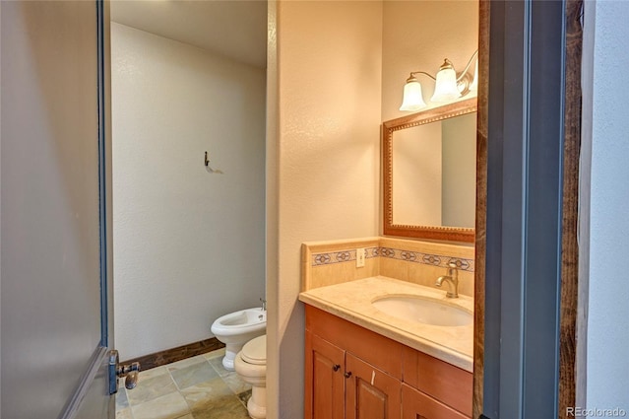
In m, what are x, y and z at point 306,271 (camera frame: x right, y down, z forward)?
(-0.04, 0.31, 1.51)

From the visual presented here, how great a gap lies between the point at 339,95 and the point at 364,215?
0.70 m

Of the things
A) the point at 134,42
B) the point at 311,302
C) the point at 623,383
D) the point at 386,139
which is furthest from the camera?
the point at 134,42

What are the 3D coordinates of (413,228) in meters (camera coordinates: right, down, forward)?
(0.55, 0.10, 1.67)

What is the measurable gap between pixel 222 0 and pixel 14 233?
223 centimetres

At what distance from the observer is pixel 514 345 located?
409mm

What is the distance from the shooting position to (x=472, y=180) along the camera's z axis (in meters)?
1.42

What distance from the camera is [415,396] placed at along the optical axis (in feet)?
3.35

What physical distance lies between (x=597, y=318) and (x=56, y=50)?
819 mm

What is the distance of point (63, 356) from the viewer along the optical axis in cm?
48

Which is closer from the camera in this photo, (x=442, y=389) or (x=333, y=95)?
(x=442, y=389)

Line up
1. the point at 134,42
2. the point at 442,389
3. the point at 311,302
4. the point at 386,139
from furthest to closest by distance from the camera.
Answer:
the point at 134,42 > the point at 386,139 > the point at 311,302 > the point at 442,389

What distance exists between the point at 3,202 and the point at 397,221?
1.65m

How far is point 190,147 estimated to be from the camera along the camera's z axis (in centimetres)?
258

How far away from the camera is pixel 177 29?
2328mm

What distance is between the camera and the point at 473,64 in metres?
1.40

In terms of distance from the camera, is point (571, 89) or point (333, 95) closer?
point (571, 89)

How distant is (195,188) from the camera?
2610 mm

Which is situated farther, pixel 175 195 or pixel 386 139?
pixel 175 195

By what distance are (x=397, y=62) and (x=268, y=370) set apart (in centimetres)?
182

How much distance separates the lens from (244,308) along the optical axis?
9.60 ft

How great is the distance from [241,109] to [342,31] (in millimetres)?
1488

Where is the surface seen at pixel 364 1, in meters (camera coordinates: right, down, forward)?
(0.29, -1.20, 1.75)
